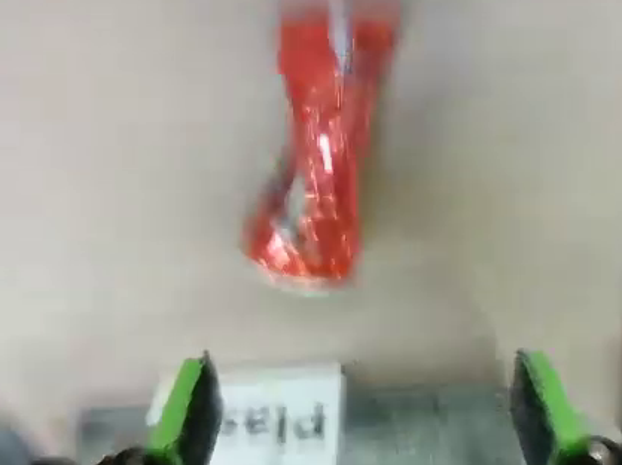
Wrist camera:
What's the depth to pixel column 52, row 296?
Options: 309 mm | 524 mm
309 mm
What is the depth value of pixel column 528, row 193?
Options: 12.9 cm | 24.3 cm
24.3 cm
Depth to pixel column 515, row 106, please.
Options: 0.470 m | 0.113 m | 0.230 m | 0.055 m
0.230 m
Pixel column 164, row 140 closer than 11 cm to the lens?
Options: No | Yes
No
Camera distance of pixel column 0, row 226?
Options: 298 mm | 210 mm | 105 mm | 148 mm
298 mm
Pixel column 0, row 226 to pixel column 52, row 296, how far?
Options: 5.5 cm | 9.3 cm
5.5 cm
